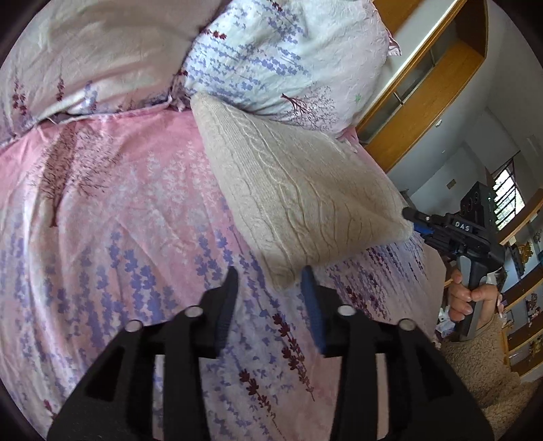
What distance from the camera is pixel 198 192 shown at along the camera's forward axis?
0.573ft

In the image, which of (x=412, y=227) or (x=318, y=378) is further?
(x=412, y=227)

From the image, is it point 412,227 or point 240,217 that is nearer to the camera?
point 240,217

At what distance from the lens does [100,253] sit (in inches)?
3.95

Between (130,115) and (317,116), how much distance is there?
0.974 ft

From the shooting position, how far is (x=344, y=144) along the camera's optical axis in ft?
1.601

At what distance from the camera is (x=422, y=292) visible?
28.2 cm

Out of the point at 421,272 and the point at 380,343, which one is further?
the point at 421,272

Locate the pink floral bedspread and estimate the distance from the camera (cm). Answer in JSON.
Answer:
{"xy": [112, 209], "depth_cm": 12.2}

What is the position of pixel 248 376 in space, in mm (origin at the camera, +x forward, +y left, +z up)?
(110, 14, -103)

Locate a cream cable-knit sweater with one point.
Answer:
[298,190]

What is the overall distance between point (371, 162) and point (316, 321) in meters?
0.602

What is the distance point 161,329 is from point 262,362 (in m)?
0.084

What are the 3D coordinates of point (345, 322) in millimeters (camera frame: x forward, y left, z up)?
(70, -29, -39)

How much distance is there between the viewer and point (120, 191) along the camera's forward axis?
0.439 feet

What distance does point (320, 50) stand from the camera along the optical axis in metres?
0.232

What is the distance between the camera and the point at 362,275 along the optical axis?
8.92 inches

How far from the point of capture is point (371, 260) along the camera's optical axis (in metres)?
0.253

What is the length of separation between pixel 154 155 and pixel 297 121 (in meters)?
0.252
